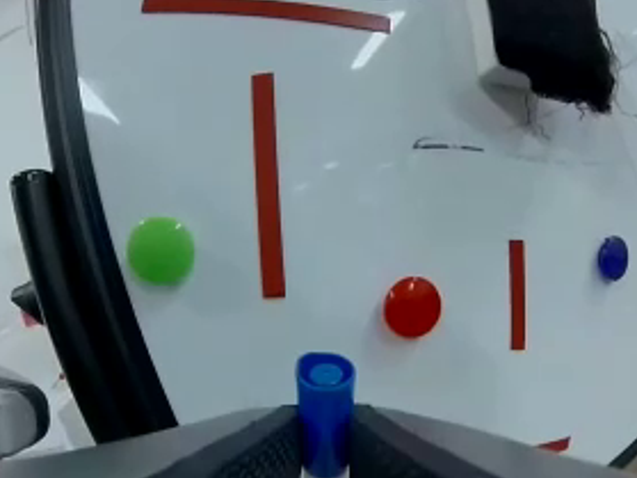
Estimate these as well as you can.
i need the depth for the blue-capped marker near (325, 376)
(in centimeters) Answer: 10.2 centimeters
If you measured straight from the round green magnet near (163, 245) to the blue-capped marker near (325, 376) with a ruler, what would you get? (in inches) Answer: 3.4 inches
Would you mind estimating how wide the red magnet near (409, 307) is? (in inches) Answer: 1.1 inches
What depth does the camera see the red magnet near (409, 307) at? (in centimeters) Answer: 16.2 centimeters
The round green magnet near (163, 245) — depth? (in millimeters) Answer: 138 millimeters
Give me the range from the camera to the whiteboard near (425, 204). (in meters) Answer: 0.171 meters
